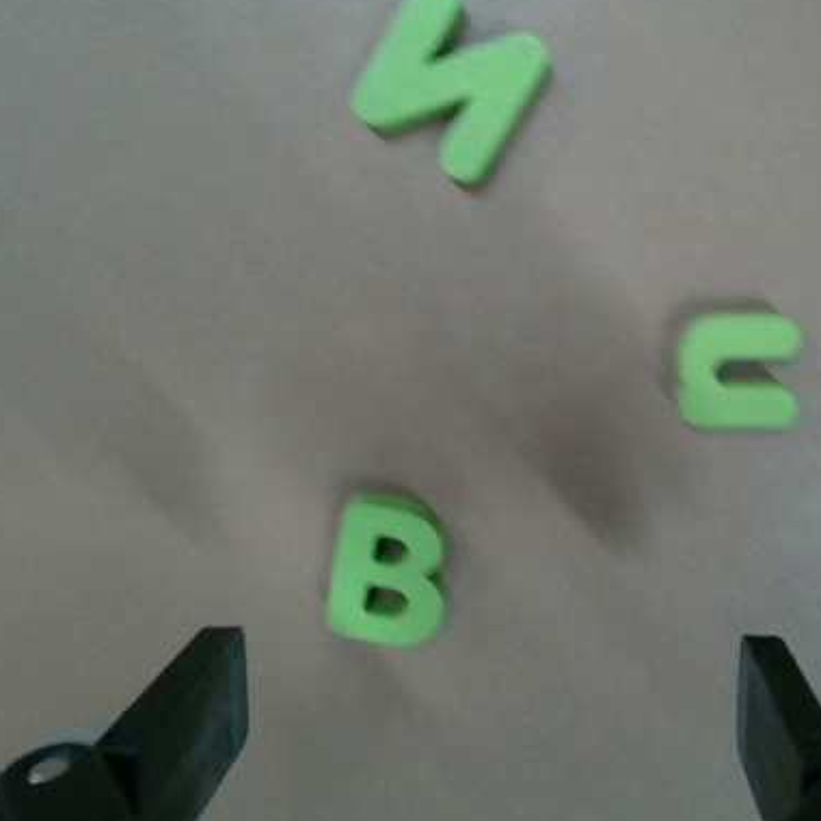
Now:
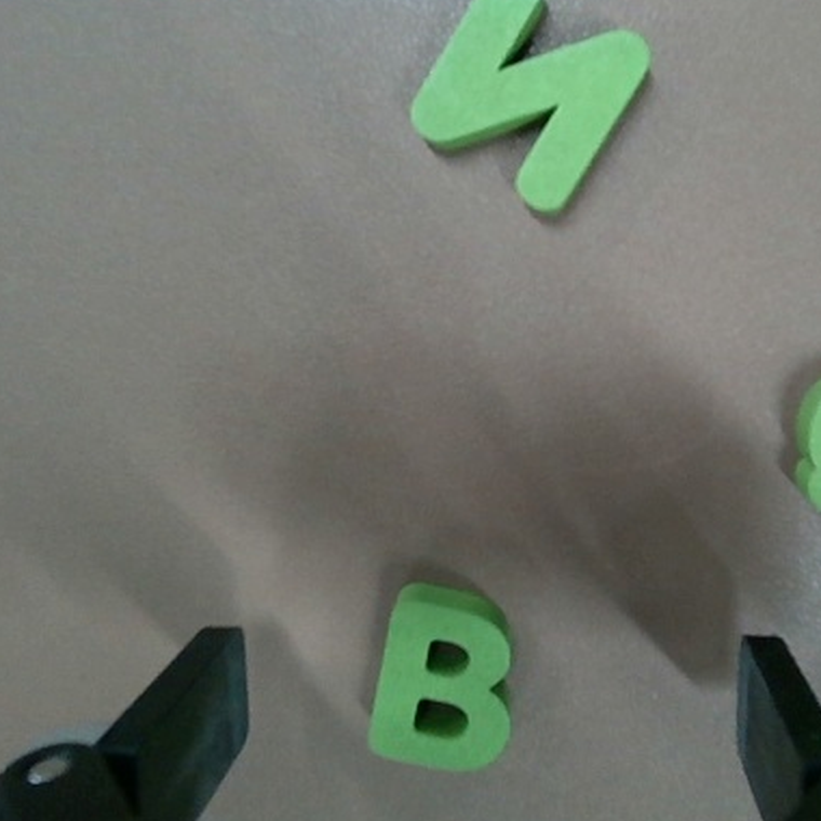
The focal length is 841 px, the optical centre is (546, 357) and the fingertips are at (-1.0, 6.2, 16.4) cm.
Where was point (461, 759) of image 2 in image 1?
[403, 635]
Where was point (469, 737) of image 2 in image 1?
[410, 617]
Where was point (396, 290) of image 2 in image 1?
[344, 247]
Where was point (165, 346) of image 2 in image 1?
[153, 296]
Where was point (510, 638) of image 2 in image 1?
[443, 534]
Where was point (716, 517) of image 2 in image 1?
[610, 432]
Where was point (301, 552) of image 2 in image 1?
[269, 461]
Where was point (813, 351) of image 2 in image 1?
[688, 293]
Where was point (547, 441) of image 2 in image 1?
[471, 371]
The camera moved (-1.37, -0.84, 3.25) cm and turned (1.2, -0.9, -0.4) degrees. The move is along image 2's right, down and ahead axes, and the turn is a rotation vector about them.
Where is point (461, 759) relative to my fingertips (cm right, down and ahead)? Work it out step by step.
Match in image 1: (403, 635)
Lens distortion: small
With the camera's turn undone = (403, 635) rotated by (-1.2, 0.9, 0.4) degrees = (414, 653)
Shift in y = 653 − 759 = -106 px
Pixels from centre = 653 − 357 = 296 px
Depth = (focal length × move down − pixels from centre × move ahead) ÷ shift = (841 × (-0.84) − 296 × 3.25) ÷ (-106) = (-706.44 − 962) ÷ (-106) = -1668.44 ÷ (-106) = 15.7 cm
Right of the camera = (x − centre x) × depth ÷ focal length = (461 − 546) × 15.7 ÷ 841 = -1.6 cm
Down from the camera = (y − centre y) × depth ÷ focal length = (759 − 357) × 15.7 ÷ 841 = 7.5 cm
Offset = (right, down, depth) − fingertips = (-1.6, 7.5, 15.7) − (-1.0, 6.2, 16.4) = (-0.6, 1.3, -0.7) cm
Would the fingertips close on that exact spot? maybe
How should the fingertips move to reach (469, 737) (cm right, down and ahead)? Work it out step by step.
Match in image 1: (410, 617)
Lens distortion: small
With the camera's turn undone = (410, 617) rotated by (-1.2, 0.9, 0.4) degrees = (421, 635)
Shift in y = 635 − 737 = -102 px
Pixels from centre = 635 − 357 = 278 px
Depth = (focal length × move down − pixels from centre × move ahead) ÷ shift = (841 × (-0.84) − 278 × 3.25) ÷ (-102) = (-706.44 − 903.5) ÷ (-102) = -1609.94 ÷ (-102) = 15.8 cm
Right of the camera = (x − centre x) × depth ÷ focal length = (469 − 546) × 15.8 ÷ 841 = -1.4 cm
Down from the camera = (y − centre y) × depth ÷ focal length = (737 − 357) × 15.8 ÷ 841 = 7.1 cm
Offset = (right, down, depth) − fingertips = (-1.4, 7.1, 15.8) − (-1.0, 6.2, 16.4) = (-0.4, 0.9, -0.6) cm
Would the fingertips close on that exact spot? yes
